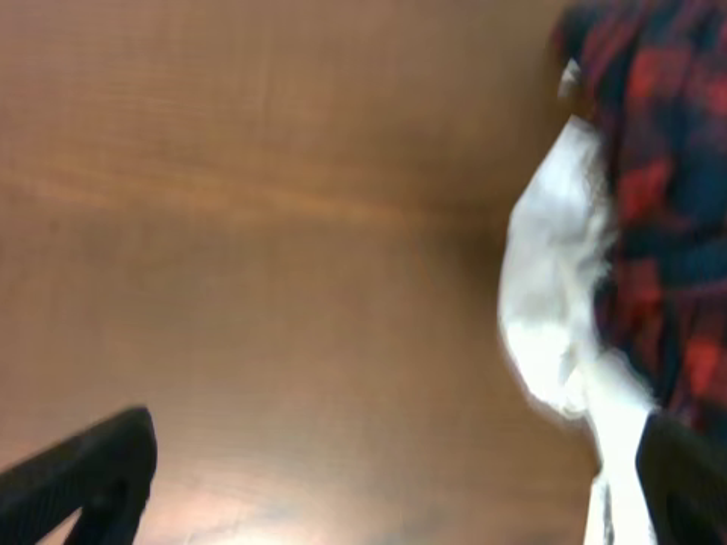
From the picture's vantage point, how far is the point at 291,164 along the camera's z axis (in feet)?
1.153

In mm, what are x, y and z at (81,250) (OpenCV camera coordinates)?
(-191, -15, 344)

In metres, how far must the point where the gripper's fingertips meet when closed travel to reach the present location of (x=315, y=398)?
0.225

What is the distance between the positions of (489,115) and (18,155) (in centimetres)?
34.0

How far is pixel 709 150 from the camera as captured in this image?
0.857 ft

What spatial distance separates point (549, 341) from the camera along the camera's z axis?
29.3 cm

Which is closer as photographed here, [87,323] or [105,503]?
[105,503]

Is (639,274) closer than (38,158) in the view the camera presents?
Yes

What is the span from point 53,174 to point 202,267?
0.428ft

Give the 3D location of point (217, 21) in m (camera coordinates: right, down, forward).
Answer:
(-0.112, -0.193, 0.383)

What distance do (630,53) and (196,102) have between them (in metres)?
0.298

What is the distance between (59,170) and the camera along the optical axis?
36.0cm

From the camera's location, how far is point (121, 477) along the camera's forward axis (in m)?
0.088

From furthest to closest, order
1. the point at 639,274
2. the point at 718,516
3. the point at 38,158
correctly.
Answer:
the point at 38,158 > the point at 639,274 > the point at 718,516

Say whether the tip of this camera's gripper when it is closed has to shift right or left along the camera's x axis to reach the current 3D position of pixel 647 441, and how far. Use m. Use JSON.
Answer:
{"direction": "right", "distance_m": 0.048}

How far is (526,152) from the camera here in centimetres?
34.4

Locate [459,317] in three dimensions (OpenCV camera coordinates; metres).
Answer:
(0.063, 0.029, 0.319)

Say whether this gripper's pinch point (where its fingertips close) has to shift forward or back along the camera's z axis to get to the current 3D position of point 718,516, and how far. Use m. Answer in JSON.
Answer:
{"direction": "back", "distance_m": 0.024}

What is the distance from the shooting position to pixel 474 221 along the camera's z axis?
1.096 feet

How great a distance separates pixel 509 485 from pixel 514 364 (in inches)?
2.88

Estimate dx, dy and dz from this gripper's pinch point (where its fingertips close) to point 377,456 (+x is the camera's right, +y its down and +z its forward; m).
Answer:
(0.003, 0.078, 0.207)

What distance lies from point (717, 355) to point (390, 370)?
0.181 m

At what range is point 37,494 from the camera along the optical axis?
6.9cm

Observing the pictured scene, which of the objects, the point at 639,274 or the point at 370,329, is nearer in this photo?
the point at 639,274

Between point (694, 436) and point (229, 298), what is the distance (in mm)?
291

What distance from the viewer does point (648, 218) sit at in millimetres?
255

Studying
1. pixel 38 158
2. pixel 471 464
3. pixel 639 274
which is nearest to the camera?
pixel 639 274
